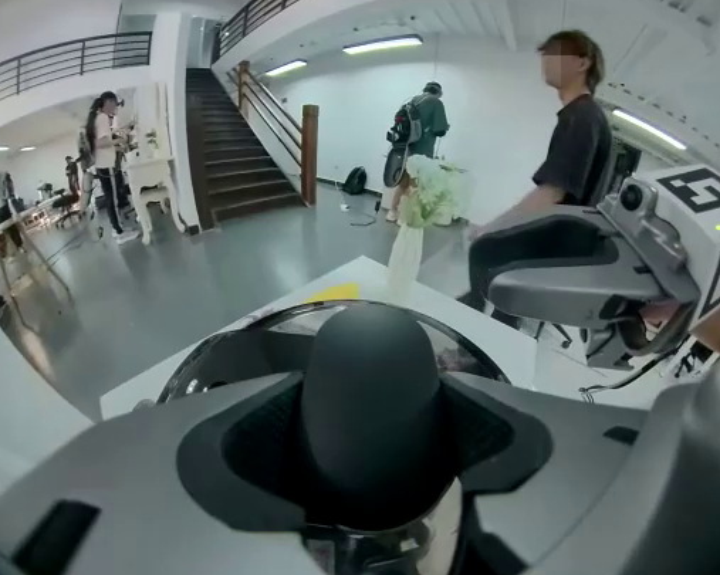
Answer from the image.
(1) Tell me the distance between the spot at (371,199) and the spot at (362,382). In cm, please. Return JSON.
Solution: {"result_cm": 344.3}
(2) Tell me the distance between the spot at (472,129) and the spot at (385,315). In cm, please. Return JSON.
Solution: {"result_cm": 314.3}
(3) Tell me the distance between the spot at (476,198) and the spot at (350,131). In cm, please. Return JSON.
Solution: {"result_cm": 240.0}
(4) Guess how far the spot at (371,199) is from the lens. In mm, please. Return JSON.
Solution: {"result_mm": 3215}
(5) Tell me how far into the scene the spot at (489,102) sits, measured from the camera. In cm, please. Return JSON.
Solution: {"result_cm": 180.4}
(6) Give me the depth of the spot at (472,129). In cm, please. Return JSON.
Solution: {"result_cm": 209.8}
